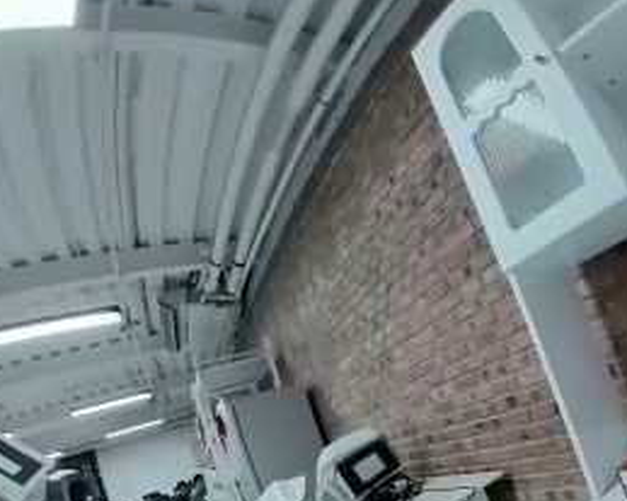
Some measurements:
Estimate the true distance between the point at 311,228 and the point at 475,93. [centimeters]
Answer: 161.0cm.
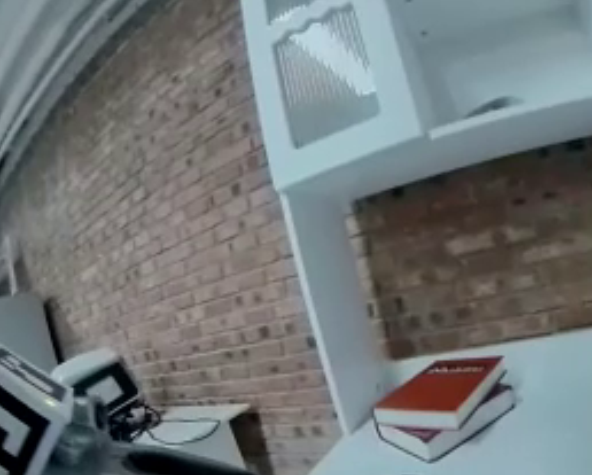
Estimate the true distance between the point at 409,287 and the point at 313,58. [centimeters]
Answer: 57.0cm.
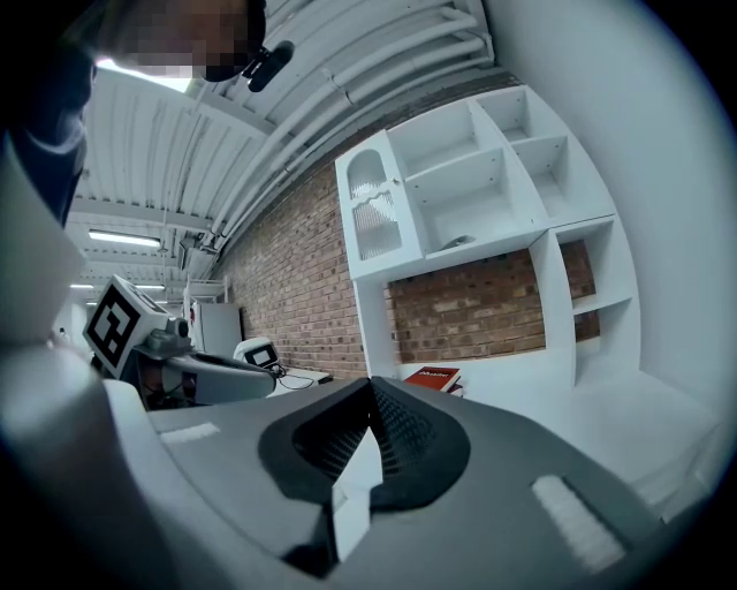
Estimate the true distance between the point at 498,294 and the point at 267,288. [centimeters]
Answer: 187.7cm.
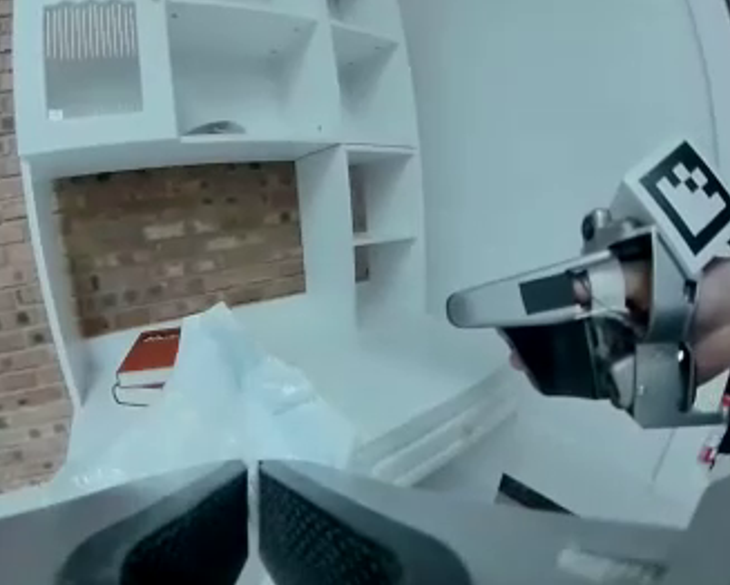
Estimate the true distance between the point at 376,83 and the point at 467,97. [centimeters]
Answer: 34.1cm.
